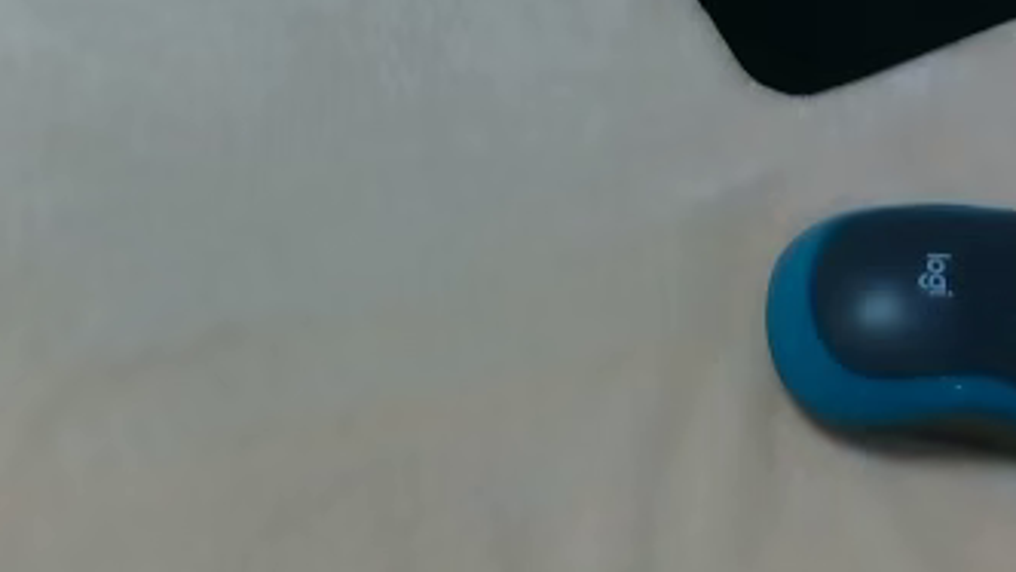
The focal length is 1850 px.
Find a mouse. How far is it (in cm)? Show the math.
Position in the image: (971, 325)
Edges: (967, 442), (997, 209)
Apparent size = √((997 − 967)² + (442 − 209)²) = 235 px
True size ≈ 5.4 cm
Depth = focal length × true size / apparent size = 1850 × 5.4 / 235 = 42.5 cm
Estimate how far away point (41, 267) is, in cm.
44.5
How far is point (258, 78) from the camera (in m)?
0.475
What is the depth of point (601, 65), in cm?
48.2
